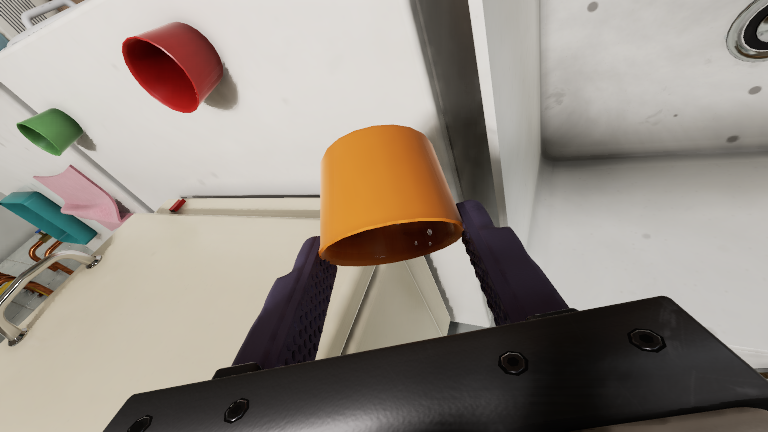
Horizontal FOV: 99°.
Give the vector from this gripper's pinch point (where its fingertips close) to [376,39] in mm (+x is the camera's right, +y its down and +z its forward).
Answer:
(-10, -139, 88)

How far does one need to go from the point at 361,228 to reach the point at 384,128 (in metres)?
0.044

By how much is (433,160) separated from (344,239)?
0.059m

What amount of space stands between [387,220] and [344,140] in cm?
4.2

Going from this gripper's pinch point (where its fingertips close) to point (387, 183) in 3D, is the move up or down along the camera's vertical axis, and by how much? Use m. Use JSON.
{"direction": "up", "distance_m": 0.022}

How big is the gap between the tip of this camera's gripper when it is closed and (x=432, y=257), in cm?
29.7

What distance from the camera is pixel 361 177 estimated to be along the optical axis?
0.403 feet

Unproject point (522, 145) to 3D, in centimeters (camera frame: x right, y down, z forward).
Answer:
(16.4, -8.3, 38.7)

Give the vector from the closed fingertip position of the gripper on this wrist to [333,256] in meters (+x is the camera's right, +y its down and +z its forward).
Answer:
(-0.028, 0.009, -0.001)

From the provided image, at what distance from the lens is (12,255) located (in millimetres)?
1545

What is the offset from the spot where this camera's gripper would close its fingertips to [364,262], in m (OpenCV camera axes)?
(-0.014, 0.014, 0.013)

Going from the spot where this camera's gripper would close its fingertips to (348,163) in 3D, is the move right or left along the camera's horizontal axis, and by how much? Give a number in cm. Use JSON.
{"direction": "left", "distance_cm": 1.8}

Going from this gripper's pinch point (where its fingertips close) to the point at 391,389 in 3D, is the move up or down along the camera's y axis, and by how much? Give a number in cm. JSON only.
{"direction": "down", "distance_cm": 2.0}

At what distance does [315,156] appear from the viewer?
36.0 centimetres

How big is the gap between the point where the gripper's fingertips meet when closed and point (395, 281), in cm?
18.3

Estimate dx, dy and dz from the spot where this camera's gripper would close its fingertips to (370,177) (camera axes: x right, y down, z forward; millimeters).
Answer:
(-10, -24, -30)

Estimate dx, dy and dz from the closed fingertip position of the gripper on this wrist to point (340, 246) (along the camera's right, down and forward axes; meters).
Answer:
(-0.025, 0.005, 0.005)

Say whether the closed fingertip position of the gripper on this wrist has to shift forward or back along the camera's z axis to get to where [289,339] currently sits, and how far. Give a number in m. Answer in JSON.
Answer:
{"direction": "back", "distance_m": 0.055}

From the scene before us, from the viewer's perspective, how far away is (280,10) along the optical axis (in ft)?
0.811

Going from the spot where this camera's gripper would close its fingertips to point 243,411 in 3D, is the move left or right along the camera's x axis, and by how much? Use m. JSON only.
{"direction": "left", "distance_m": 0.030}
